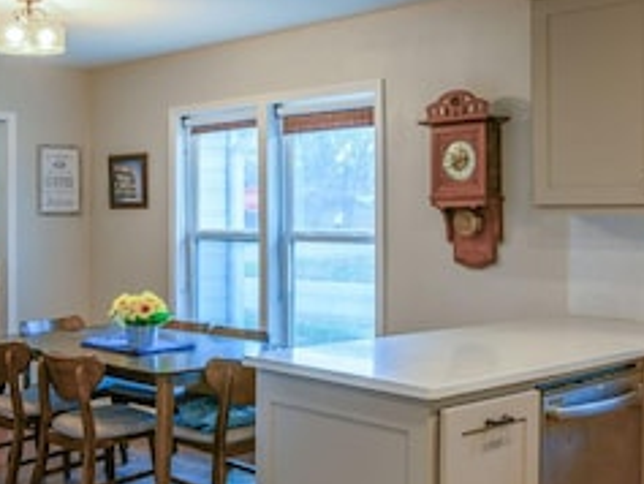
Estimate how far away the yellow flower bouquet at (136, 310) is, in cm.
406.2
